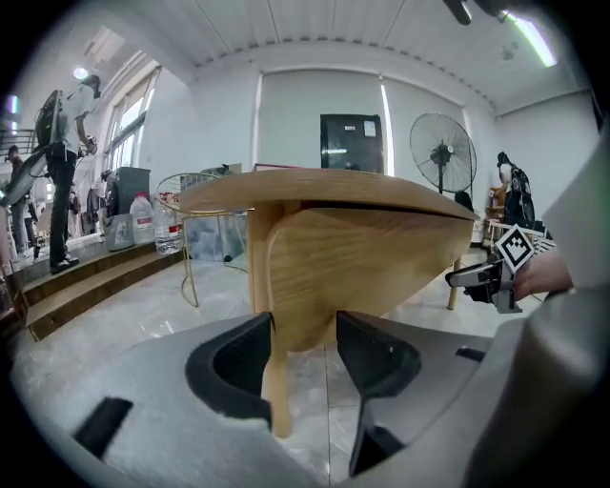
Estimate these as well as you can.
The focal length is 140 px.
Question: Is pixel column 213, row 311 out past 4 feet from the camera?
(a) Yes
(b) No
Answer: b

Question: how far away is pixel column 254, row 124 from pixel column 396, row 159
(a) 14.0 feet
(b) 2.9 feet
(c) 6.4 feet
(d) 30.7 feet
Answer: c

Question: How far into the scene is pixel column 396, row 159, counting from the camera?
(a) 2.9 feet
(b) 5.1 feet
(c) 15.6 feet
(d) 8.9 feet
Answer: b

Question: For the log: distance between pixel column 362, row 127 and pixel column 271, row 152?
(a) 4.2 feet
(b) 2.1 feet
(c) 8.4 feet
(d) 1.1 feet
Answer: a

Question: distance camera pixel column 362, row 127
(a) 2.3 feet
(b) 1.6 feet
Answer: a

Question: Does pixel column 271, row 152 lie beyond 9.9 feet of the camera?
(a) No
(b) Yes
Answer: a

